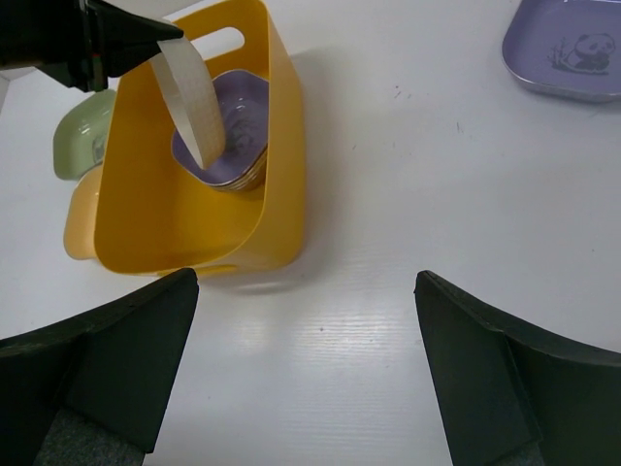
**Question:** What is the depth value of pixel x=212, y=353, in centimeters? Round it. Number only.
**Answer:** 43

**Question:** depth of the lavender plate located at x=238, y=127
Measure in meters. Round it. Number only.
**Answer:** 0.48

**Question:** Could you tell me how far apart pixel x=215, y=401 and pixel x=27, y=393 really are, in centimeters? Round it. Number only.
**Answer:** 39

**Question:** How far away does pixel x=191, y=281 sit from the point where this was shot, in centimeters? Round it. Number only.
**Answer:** 14

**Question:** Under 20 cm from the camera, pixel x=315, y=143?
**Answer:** nope

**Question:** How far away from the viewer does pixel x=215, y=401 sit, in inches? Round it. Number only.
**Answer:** 16

